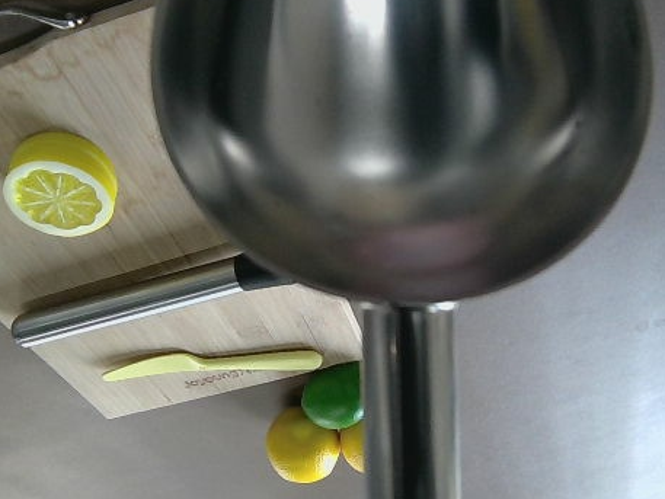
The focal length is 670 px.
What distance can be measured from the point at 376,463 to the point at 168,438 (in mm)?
587

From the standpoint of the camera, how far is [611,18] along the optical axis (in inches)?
4.24

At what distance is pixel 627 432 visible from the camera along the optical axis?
0.711m

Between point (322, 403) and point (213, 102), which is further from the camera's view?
point (322, 403)

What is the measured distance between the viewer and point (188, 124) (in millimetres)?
114

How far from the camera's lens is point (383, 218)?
0.341ft

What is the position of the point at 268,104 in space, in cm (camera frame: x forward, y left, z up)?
(10.4, 1.0, 2.2)

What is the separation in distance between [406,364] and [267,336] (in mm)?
423

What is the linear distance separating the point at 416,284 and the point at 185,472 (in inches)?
25.82

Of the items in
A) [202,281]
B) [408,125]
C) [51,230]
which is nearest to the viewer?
[408,125]

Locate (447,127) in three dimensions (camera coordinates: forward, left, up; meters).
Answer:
(0.100, -0.017, 0.018)

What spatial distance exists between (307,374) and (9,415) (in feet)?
0.877

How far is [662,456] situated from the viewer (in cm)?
75.6

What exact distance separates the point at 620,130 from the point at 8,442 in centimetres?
66.4

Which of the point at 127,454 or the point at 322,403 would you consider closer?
the point at 322,403

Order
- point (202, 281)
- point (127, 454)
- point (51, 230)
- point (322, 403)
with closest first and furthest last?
point (51, 230), point (202, 281), point (322, 403), point (127, 454)

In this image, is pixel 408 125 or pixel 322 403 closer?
pixel 408 125

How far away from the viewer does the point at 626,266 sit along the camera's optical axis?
517mm

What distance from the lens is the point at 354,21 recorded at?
0.098 metres

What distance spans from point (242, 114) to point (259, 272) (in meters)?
0.330

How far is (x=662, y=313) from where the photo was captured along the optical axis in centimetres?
56.4

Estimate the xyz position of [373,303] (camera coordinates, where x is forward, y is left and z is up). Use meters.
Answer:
(0.112, -0.007, -0.009)

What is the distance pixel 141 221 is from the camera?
42.8 cm
